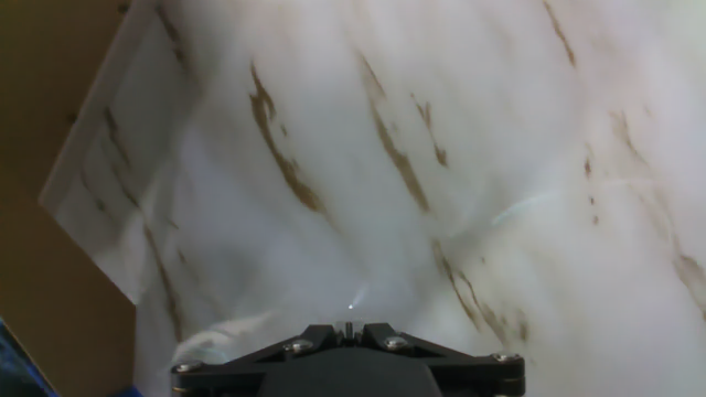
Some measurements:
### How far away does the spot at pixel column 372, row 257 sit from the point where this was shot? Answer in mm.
310 millimetres

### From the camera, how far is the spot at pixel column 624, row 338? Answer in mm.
254 millimetres

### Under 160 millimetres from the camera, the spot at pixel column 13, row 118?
no

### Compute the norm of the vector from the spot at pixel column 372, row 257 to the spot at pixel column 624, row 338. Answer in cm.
14.2 centimetres

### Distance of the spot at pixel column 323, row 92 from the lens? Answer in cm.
31.7 centimetres

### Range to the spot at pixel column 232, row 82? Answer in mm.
346 millimetres

